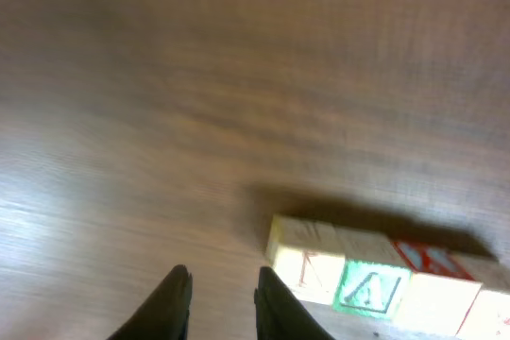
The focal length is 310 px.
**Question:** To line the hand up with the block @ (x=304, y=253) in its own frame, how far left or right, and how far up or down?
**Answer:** Right by 38 millimetres, down by 23 millimetres.

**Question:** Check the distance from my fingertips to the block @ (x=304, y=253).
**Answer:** Approximately 60 millimetres.

